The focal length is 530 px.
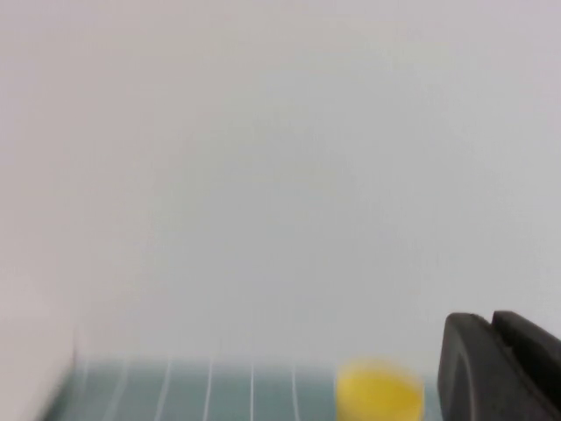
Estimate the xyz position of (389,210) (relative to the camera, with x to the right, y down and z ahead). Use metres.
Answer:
(0.124, -0.007, 0.614)

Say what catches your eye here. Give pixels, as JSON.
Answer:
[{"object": "yellow cup", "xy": [379, 394]}]

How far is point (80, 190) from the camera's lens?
609 millimetres

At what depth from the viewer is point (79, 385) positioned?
56.6 cm

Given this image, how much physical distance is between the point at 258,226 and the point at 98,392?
244 mm

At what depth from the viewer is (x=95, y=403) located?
54.1 centimetres

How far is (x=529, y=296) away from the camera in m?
0.640

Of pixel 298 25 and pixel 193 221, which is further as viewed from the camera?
pixel 193 221

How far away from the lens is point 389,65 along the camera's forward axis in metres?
0.570

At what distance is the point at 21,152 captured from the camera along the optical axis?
1.956 ft

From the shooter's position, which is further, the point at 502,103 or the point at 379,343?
the point at 379,343

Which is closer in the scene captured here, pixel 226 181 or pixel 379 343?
pixel 226 181

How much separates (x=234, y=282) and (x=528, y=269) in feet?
1.135

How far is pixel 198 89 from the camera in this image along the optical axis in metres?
0.578

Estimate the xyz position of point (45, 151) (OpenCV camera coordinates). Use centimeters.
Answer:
(-26.3, -7.3, 59.6)

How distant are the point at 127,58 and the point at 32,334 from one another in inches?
12.39

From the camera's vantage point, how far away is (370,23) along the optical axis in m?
0.558

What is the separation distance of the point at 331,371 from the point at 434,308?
0.146 m
